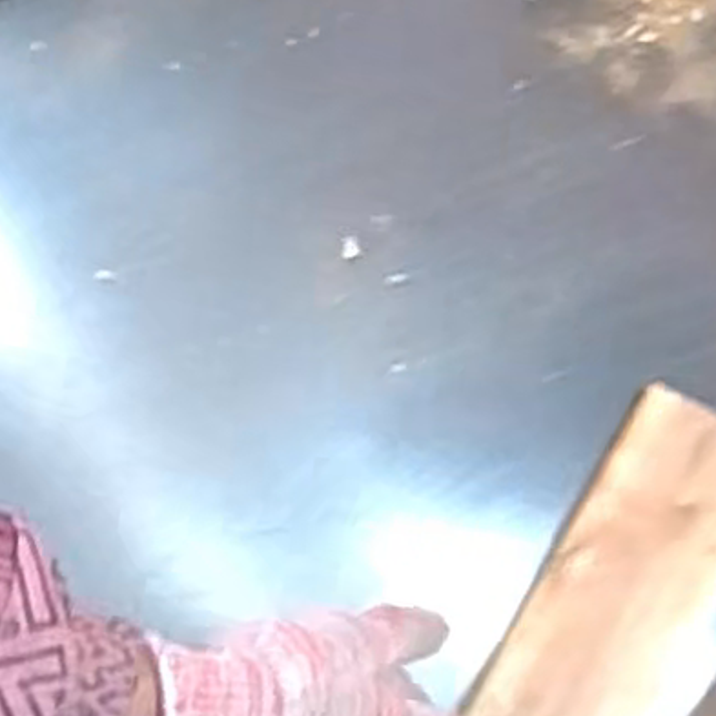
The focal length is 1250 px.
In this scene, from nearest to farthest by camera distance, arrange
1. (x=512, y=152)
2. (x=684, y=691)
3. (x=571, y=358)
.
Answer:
1. (x=684, y=691)
2. (x=571, y=358)
3. (x=512, y=152)

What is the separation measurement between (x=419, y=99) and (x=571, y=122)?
0.09 metres

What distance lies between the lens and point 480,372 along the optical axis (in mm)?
671

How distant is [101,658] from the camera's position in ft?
1.47

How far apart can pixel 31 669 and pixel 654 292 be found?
398 millimetres

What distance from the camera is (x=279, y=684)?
471mm

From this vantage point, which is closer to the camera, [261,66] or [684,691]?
[684,691]

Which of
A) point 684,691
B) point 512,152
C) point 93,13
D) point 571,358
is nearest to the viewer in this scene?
point 684,691

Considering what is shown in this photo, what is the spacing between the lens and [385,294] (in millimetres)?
703

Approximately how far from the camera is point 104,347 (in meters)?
0.72

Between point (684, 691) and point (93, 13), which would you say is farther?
point (93, 13)

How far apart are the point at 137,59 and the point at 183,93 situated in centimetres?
3.9

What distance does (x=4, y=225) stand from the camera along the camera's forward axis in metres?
0.76

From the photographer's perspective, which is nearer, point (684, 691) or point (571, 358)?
point (684, 691)

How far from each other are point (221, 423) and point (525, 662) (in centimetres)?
21.7

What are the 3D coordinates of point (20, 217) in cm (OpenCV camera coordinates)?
(-19.5, -8.0, 76.3)

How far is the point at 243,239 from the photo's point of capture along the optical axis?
28.93 inches

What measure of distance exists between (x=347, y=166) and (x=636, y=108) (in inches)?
6.86

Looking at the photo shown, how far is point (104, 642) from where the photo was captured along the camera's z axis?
45.3 cm

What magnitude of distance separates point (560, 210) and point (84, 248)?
27.4 centimetres

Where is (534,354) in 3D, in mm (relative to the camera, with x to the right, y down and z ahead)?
(95, -2, 670)

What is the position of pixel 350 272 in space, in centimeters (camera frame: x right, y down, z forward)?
(-0.3, -4.7, 71.4)

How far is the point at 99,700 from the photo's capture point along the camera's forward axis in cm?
44.3
